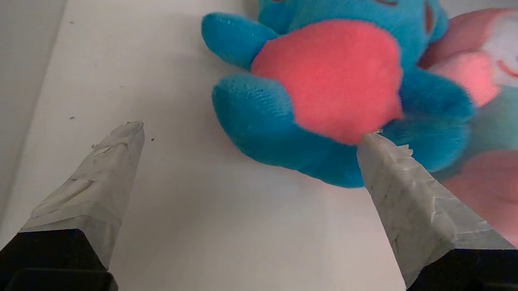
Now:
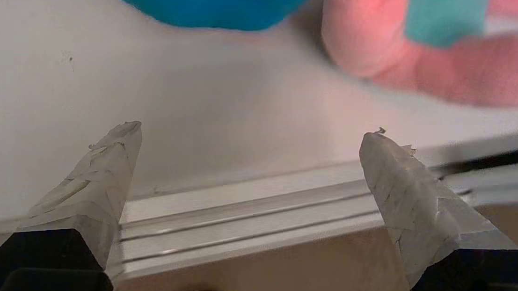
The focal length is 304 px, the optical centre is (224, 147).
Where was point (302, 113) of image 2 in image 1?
[378, 247]
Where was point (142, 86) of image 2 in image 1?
[219, 189]
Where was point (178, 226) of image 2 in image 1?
out of view
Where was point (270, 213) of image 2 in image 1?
out of view
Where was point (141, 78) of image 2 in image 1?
[218, 179]
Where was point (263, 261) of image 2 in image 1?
out of view
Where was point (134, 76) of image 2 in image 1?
[212, 176]
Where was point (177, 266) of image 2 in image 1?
out of view
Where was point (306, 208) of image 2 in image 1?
out of view
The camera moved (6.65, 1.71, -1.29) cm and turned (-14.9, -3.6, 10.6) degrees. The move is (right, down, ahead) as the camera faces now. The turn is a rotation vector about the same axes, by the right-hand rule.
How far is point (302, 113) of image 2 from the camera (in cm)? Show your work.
Match in image 1: (378, 247)
Lens distortion: small
Corrected for the turn = (378, 247) rotated by (14.9, 3.6, -10.6) degrees = (405, 136)
Disparity in x = 405 - 302 = 103 px
Pixels from centre = 405 - 224 = 181 px
Depth = (focal length * move right - pixels from centre * move ahead) / disparity = (304 * 6.65 - 181 * (-1.29)) / 103 = (2021.6 - (-233.49)) / 103 = 2255.09 / 103 = 21.9 cm
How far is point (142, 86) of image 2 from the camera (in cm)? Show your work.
Match in image 1: (219, 189)
Lens distortion: small
Corrected for the turn = (219, 189) rotated by (14.9, 3.6, -10.6) degrees = (239, 108)
Disparity in x = 239 - 142 = 97 px
Pixels from centre = 239 - 224 = 15 px
Depth = (focal length * move right - pixels from centre * move ahead) / disparity = (304 * 6.65 - 15 * (-1.29)) / 97 = (2021.6 - (-19.35)) / 97 = 2040.95 / 97 = 21.0 cm
